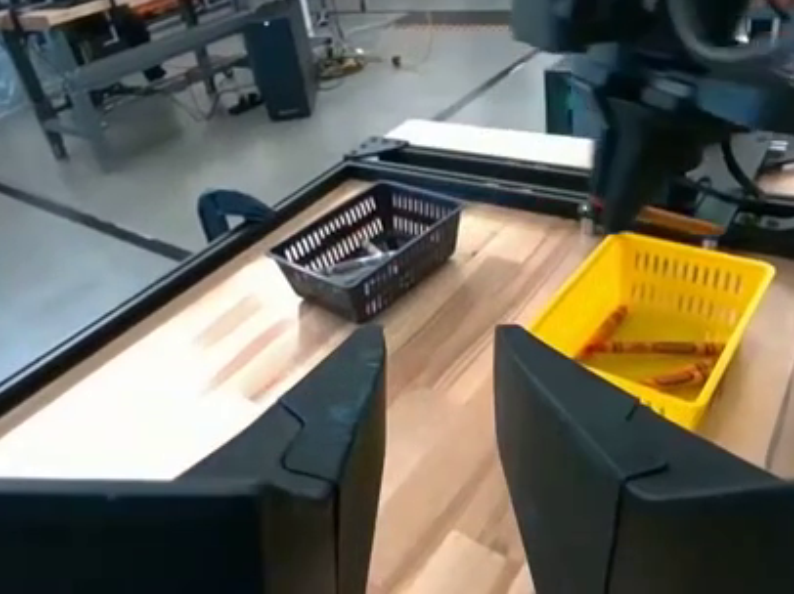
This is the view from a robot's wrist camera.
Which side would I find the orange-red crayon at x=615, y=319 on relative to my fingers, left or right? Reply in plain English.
Confirmed: right.
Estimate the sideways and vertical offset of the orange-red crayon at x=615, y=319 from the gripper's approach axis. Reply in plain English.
It's 16.1 cm to the right and 15.9 cm down.
